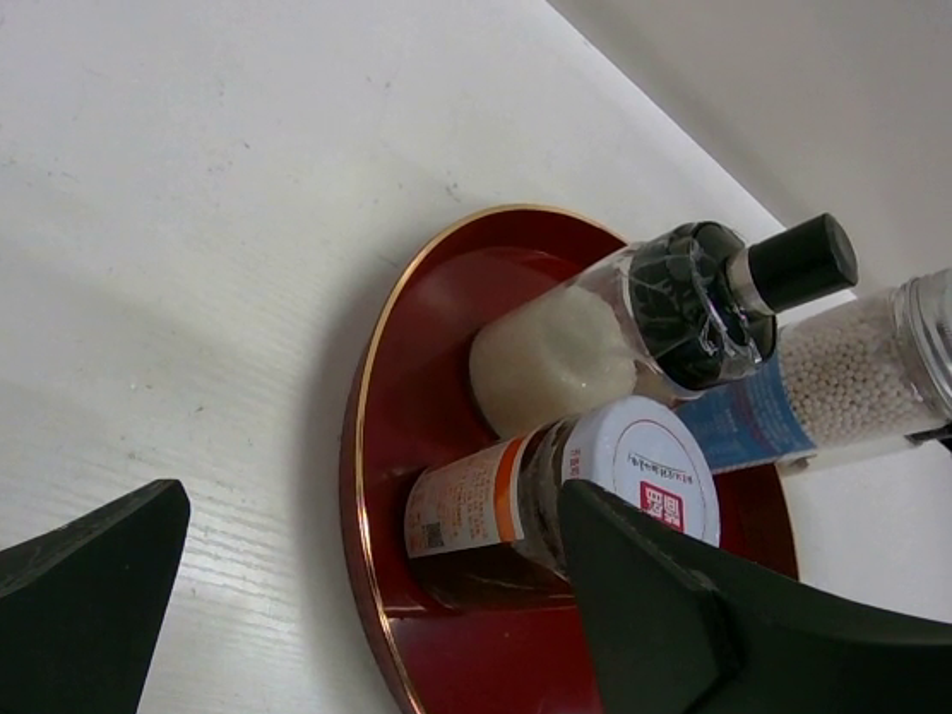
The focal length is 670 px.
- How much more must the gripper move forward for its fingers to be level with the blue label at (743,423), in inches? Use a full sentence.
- The axial distance from the jaws to the blue label at (743,423) is 4.1 in.
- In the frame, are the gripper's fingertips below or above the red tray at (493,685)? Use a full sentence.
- The gripper's fingertips appear above the red tray at (493,685) in the frame.
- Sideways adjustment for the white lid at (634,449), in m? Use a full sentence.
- The side-to-side move that centers the gripper on the white lid at (634,449) is 0.076 m to the right.
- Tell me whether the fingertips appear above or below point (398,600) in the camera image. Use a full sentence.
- In the camera image, the fingertips are above point (398,600).
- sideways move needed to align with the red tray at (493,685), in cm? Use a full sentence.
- Centering the tool tip on the red tray at (493,685) calls for a sideways translation of 4.5 cm to the right.
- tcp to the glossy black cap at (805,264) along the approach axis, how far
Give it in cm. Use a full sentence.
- Ignoring sideways offset, the glossy black cap at (805,264) is ahead of the fingertips along the gripper's pointing direction by 8.5 cm.
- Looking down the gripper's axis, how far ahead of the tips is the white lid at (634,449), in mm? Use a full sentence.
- Looking down the gripper's axis, the fingertips are behind the white lid at (634,449) by 35 mm.
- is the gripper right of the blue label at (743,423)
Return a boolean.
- False
